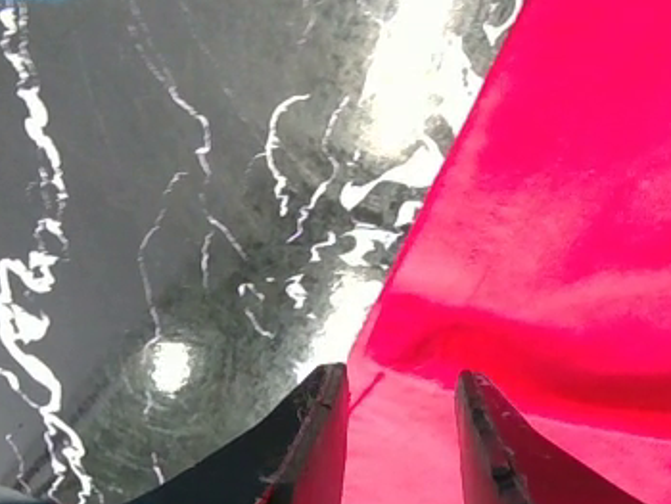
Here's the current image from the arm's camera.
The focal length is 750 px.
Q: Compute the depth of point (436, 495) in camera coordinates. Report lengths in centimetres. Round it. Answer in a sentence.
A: The camera sees point (436, 495) at a depth of 27 cm.
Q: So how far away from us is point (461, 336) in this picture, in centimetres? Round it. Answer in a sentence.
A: Relative to the camera, point (461, 336) sits at a depth of 22 cm.
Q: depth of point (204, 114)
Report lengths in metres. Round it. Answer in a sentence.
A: The estimated depth of point (204, 114) from the camera is 0.21 m.
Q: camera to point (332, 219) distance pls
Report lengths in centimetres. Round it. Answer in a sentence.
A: From where the picture was taken, point (332, 219) is about 22 cm away.
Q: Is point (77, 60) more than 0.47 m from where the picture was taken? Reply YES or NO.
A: NO
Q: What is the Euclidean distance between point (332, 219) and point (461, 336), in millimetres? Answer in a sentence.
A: A string stretched from point (332, 219) to point (461, 336) would measure 51 mm.
